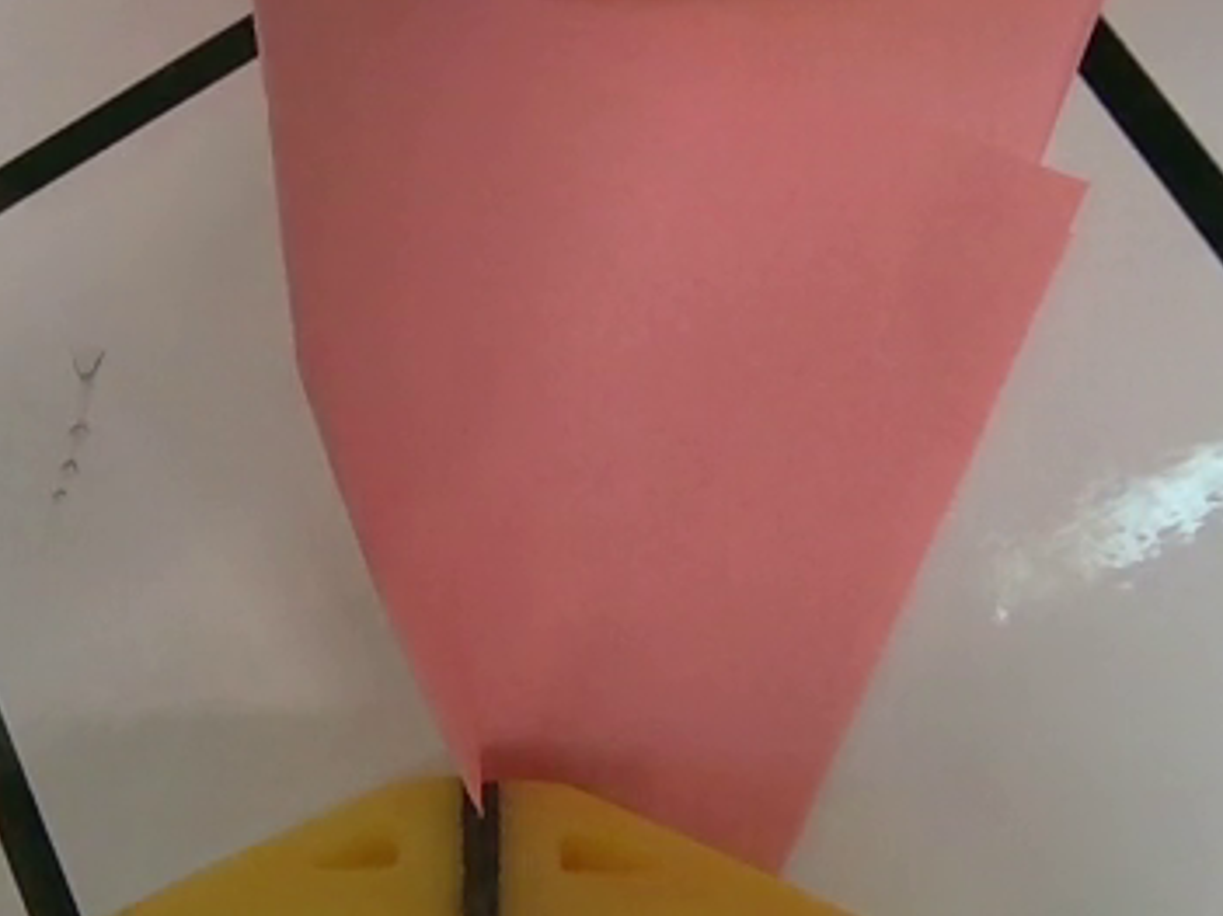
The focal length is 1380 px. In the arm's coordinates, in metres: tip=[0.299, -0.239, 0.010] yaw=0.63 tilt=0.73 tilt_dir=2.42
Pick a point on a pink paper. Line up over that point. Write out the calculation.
Pink paper: pixel (646, 416)
Spot straight below the gripper: (496, 847)
Offset right in the image ≈ 0.012 m
Offset up in the image ≈ 0.030 m
Image right, in the arm's axes = (cos(yaw), sin(yaw)) = (cos(0.63), sin(0.63)) = (0.808, 0.589)
Image up, in the arm's axes = (-sin(yaw), cos(yaw)) = (-0.589, 0.808)
Move = offset right × image right + offset up × image up = 0.012 × (0.808, 0.589) + 0.030 × (-0.589, 0.808) = (-0.008, 0.031) m
Goal = tip + move = (0.299, -0.239) + (-0.008, 0.031) = (0.291, -0.208) m
Distance to move = √((-0.008)² + 0.031²) = 0.032 m
Lined up to begin with (within 0.02 m)? 0.032 ≥ 0.02, so no
